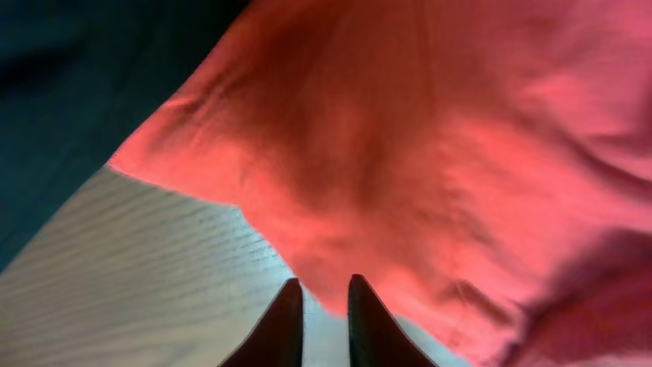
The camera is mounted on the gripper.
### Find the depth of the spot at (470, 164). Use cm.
Approximately 13.2 centimetres

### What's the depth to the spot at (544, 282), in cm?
Approximately 16.0 centimetres

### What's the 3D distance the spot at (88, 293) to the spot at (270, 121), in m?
Approximately 0.137 metres

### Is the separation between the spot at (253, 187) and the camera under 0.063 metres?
No

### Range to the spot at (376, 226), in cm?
Approximately 14.7 centimetres

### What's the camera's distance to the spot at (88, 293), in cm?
Approximately 17.0 centimetres

